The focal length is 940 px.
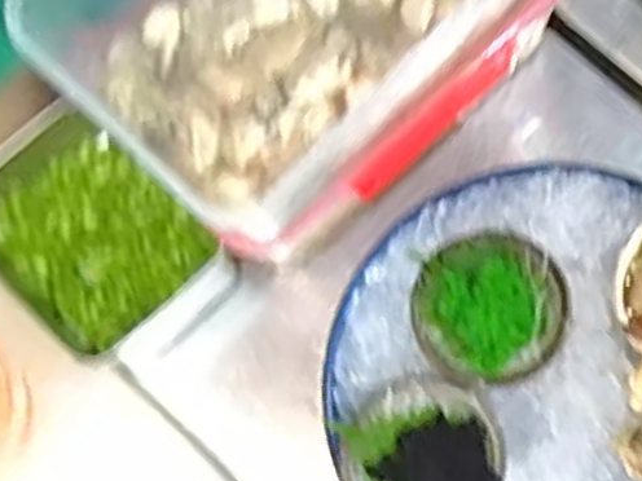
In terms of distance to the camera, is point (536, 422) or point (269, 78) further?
point (269, 78)

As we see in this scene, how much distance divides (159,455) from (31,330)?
0.315 ft

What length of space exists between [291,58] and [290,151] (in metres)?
0.05

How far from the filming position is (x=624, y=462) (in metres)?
0.45

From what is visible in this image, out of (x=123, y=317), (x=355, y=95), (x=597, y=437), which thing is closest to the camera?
(x=597, y=437)

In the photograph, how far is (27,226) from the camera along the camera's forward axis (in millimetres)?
587

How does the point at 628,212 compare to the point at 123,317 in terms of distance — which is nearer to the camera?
the point at 628,212

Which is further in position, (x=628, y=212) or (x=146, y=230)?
(x=146, y=230)

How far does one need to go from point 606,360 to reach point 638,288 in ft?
0.14

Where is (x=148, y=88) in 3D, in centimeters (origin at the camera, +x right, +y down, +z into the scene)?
(-8.7, -7.8, 52.3)

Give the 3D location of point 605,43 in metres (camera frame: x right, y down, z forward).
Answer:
(0.183, -0.128, 0.599)

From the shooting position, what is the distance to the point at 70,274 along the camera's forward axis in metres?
0.58

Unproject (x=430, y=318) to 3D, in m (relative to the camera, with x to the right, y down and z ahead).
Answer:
(0.055, 0.039, 0.474)

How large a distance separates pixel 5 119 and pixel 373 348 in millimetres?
256

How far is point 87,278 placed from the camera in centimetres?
58.0

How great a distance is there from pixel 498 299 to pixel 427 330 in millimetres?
40

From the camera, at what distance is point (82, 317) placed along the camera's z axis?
57.2 cm

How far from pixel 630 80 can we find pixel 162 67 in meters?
0.28

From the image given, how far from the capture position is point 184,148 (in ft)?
1.69

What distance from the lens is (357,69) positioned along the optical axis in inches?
20.02

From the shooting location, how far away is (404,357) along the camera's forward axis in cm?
49.5

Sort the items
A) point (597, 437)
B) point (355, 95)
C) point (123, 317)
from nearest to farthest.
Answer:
point (597, 437), point (355, 95), point (123, 317)

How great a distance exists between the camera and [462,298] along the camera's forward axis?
0.47 metres
